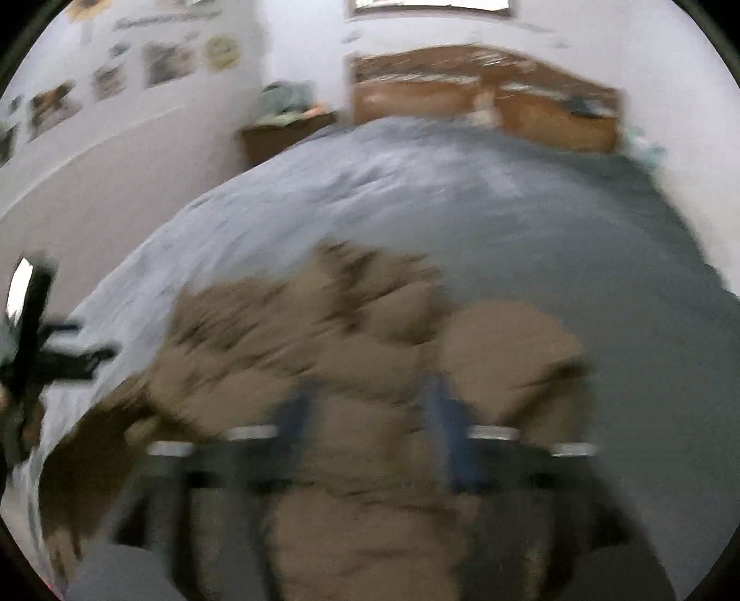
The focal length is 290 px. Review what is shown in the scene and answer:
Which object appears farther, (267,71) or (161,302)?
(267,71)

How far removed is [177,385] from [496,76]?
200.4cm

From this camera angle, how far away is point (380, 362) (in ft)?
0.79

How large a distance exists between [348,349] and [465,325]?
11.3 cm

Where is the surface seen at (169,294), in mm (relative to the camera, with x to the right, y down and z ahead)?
(-367, -25, 429)

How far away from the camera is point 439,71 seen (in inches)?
51.10

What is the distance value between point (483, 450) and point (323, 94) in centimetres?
231.2

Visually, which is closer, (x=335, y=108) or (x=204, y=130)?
(x=204, y=130)

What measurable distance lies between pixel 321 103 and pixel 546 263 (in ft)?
6.71

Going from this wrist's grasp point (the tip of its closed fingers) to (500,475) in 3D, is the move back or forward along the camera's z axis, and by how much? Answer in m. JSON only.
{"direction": "back", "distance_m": 0.073}

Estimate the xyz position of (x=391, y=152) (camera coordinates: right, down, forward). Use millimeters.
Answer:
(76, -585, 962)

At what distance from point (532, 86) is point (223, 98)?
204.3 cm

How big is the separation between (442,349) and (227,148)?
2.15 metres

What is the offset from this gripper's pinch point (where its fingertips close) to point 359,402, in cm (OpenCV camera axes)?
(-1.0, 3.9, 9.2)

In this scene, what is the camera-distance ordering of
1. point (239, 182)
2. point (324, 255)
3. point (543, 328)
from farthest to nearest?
point (239, 182) → point (324, 255) → point (543, 328)

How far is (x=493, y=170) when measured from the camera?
0.84 metres

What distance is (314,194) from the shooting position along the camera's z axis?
69.0 centimetres

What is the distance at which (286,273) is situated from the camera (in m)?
0.45

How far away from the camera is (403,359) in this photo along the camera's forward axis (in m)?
0.24

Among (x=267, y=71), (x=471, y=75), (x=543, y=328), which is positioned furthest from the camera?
(x=267, y=71)

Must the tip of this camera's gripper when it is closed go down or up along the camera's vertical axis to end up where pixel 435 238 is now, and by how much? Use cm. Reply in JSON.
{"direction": "up", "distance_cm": 16.8}

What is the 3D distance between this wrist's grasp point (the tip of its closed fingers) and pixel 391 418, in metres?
0.10

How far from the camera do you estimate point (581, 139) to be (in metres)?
1.10

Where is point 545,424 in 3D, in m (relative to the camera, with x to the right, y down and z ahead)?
(0.136, 0.091, 0.180)

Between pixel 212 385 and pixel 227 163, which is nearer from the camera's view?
pixel 212 385

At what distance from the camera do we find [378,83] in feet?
4.71

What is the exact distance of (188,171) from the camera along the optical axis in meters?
1.42
